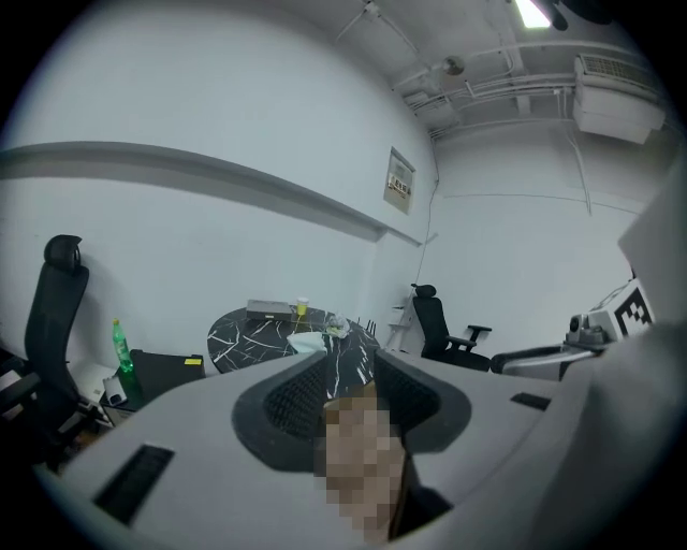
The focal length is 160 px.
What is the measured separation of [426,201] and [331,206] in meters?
1.302

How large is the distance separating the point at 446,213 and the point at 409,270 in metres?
0.840

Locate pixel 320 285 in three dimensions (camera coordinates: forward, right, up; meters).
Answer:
(1.261, -0.203, -0.092)

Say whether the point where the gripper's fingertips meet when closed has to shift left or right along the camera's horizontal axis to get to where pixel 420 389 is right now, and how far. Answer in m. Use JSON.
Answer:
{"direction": "right", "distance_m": 0.026}

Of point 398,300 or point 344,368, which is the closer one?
point 344,368

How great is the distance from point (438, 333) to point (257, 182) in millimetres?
1951

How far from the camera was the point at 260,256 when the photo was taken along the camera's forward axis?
0.940m

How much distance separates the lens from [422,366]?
79mm

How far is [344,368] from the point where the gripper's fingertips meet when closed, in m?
0.530

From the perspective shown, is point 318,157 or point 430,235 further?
point 430,235

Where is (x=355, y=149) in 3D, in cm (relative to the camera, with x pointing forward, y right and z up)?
(103.7, 7.1, 92.2)

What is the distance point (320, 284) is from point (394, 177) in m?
1.221

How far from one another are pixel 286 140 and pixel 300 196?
1.204 ft

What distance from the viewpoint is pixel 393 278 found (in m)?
1.680

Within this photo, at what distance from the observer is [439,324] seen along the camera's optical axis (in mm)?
1505

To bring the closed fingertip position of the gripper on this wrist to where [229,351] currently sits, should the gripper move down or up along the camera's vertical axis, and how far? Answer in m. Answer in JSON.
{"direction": "down", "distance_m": 0.222}

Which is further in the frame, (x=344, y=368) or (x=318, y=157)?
(x=318, y=157)

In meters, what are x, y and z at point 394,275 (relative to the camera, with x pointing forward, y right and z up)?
(1.683, 0.512, -0.021)

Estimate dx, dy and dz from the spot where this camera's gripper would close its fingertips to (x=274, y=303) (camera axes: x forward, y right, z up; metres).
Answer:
(0.811, -0.441, -0.127)

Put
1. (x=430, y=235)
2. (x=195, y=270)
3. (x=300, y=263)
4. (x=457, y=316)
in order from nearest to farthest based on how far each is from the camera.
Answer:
1. (x=195, y=270)
2. (x=300, y=263)
3. (x=457, y=316)
4. (x=430, y=235)

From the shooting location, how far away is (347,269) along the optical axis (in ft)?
4.606

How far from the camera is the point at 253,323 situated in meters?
0.710

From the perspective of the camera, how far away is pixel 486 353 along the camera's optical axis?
125.2 centimetres

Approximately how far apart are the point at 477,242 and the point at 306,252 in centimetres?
173.3

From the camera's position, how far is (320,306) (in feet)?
4.246

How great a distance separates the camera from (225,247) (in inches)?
31.56

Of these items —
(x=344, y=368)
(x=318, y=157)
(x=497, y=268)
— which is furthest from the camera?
(x=497, y=268)
